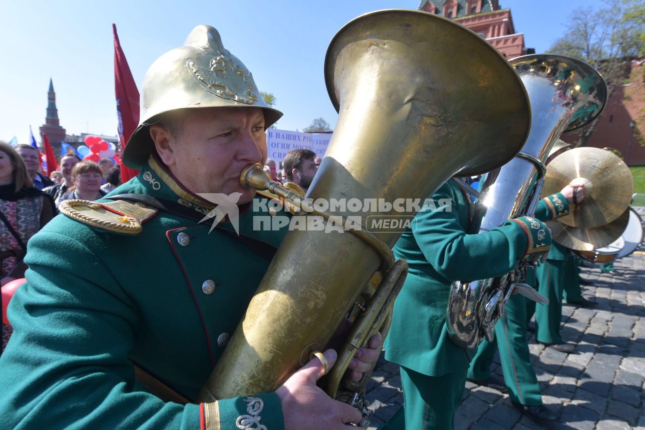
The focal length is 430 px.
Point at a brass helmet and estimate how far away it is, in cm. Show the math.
Location: (193, 87)
Edges: (124, 150), (239, 60)
Size in pixels = sqrt((239 - 124)^2 + (150 - 60)^2) = 146 px
Real size: about 27.0 cm
Depth = focal length * real size / size in pixels = 430 * 27.0 / 146 = 79.5 cm
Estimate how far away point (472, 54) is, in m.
0.810
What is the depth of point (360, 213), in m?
0.750
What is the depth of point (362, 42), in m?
0.853
